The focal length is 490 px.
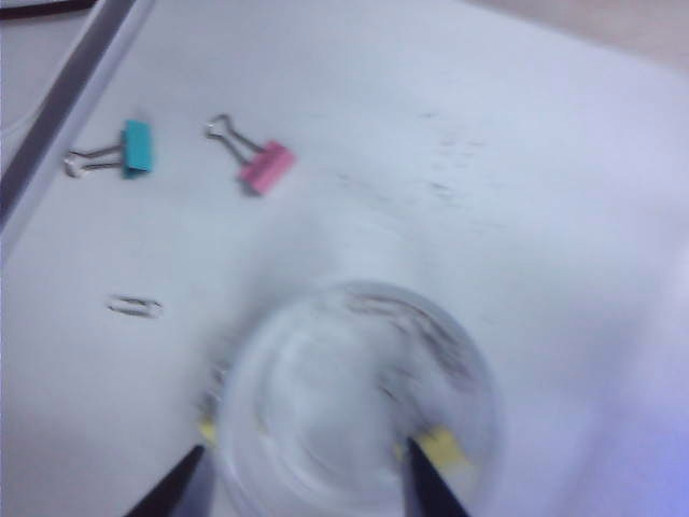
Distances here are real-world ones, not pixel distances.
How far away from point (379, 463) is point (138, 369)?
12.3cm

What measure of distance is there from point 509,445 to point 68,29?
0.312 metres

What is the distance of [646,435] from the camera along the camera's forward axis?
0.226 meters

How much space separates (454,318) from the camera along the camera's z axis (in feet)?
0.750

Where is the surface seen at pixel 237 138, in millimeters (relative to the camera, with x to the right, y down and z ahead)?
(-60, -62, 251)

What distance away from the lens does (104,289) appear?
24.6cm

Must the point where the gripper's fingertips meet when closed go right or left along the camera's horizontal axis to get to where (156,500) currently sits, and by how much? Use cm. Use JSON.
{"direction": "left", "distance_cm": 2.3}

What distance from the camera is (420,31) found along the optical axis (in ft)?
0.826

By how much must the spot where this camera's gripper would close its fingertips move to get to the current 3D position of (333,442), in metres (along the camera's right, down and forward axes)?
(0.000, 0.046, 0.130)

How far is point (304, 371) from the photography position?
231mm

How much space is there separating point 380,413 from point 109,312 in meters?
0.142

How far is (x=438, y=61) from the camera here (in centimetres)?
24.8

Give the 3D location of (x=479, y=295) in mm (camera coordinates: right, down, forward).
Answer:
(59, 17, 229)

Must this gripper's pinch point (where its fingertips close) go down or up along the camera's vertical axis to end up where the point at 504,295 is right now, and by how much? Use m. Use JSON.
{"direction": "up", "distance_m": 0.021}

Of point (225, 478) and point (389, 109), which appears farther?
point (389, 109)

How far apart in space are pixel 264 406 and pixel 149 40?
0.203m

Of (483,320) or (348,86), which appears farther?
(348,86)

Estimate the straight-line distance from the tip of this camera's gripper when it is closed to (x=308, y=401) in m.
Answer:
0.137

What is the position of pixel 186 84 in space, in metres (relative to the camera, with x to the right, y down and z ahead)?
(-0.088, -0.093, 0.259)

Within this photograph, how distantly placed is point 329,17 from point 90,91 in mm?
132

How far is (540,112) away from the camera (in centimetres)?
24.0

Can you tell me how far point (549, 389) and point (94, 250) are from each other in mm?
231

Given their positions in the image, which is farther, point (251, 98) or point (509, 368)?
point (251, 98)

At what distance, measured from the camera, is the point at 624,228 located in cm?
22.8

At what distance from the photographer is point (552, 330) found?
0.225 m
